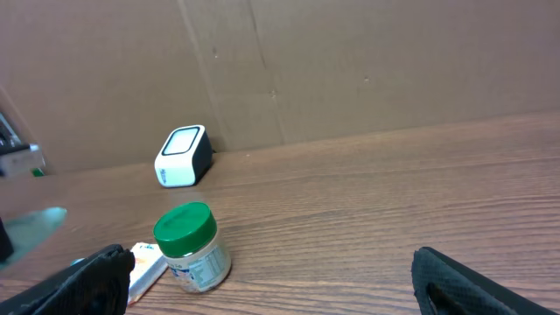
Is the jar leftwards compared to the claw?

yes

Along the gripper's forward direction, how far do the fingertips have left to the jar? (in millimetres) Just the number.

158

